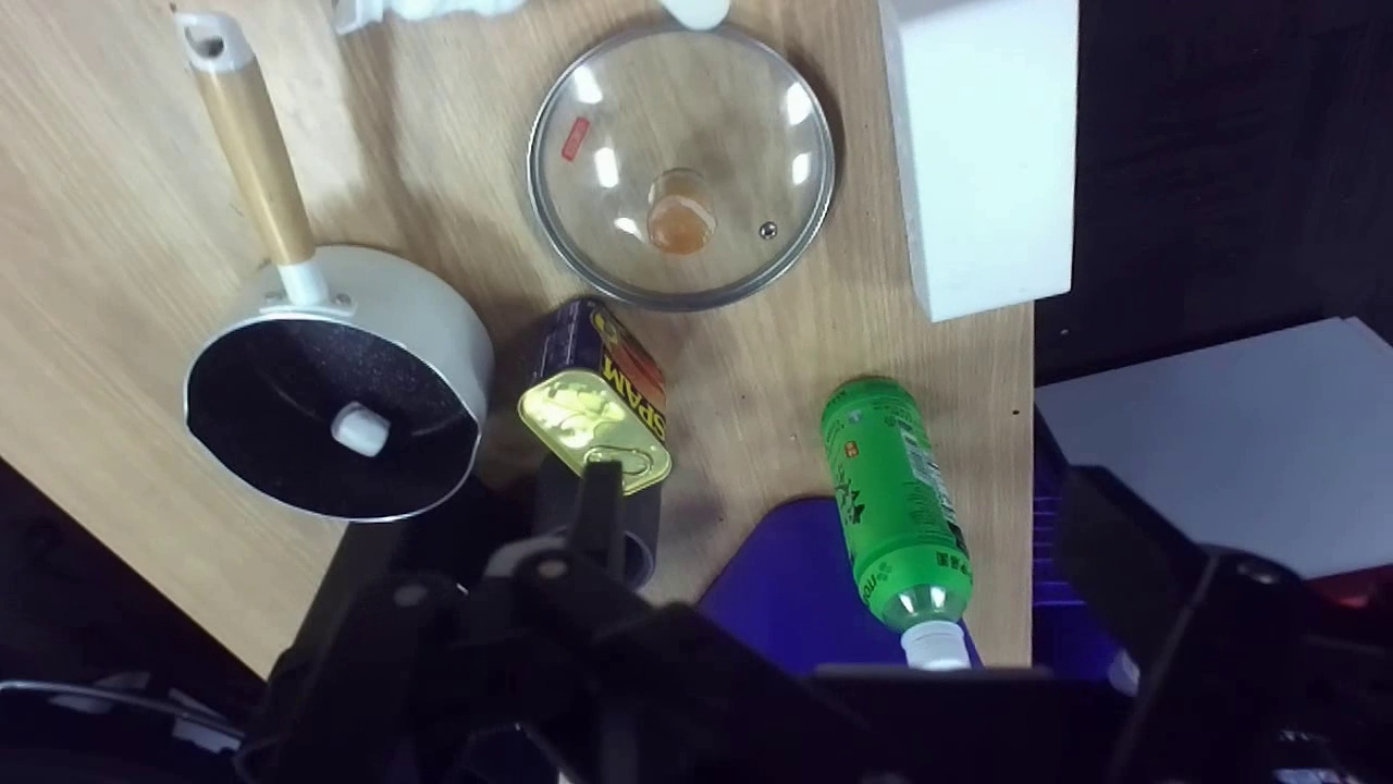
the green bottle distance to camera	42.8 centimetres.
grip width for the can at x=592, y=404	10.5 centimetres.
